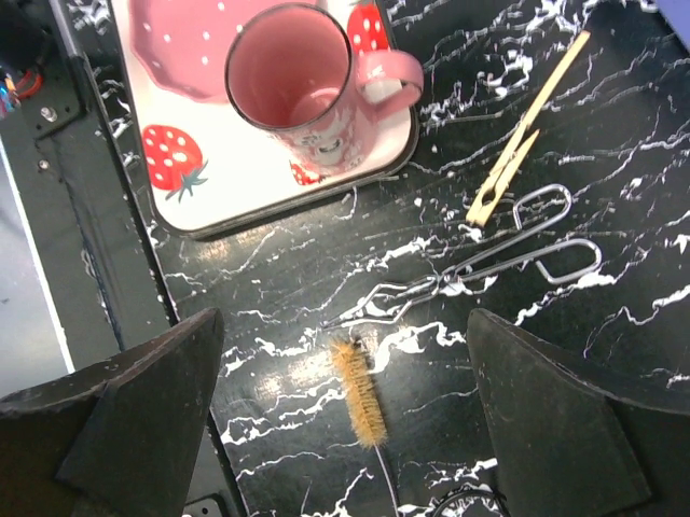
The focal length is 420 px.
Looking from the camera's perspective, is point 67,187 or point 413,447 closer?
point 413,447

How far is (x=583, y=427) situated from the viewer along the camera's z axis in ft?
0.248

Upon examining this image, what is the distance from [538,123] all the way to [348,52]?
7.23 inches

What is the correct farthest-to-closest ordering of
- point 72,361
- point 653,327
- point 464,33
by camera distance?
1. point 72,361
2. point 464,33
3. point 653,327

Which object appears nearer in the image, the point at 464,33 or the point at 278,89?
the point at 278,89

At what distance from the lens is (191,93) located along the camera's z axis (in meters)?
0.400

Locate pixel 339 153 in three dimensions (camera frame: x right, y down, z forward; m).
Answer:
(-0.008, -0.086, 0.330)

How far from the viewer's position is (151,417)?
0.312ft

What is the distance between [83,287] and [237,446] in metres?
0.229

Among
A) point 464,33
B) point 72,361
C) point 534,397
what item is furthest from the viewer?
point 72,361

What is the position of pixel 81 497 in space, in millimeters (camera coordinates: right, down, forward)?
(-46, 40, 72)

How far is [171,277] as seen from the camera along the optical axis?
1.370 feet

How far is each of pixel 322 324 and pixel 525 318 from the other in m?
0.173

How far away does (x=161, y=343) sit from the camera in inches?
4.31

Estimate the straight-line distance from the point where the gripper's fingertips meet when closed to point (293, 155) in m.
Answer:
0.208

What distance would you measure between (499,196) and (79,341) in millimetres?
432

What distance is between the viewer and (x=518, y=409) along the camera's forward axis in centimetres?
10.5

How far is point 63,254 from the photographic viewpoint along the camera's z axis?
0.443 meters

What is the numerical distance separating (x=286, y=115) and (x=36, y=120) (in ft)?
1.005

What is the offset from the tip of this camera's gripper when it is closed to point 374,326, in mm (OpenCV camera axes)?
(24, 37, 222)

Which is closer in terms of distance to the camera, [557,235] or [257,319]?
[557,235]

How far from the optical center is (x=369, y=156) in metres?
0.374

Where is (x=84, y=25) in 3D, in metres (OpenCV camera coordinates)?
(-0.292, -0.263, 0.461)

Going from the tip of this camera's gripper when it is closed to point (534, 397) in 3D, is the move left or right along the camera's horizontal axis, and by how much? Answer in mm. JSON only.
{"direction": "right", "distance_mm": 44}

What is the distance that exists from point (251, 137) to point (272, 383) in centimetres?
23.3

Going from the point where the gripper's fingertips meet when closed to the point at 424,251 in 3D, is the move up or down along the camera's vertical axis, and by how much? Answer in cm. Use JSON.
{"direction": "up", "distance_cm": 2.9}

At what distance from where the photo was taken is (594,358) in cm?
33.3
